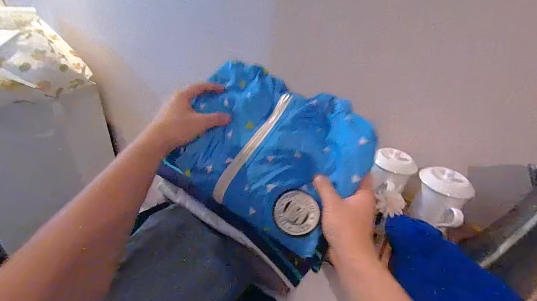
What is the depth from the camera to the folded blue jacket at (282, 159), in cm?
35.9
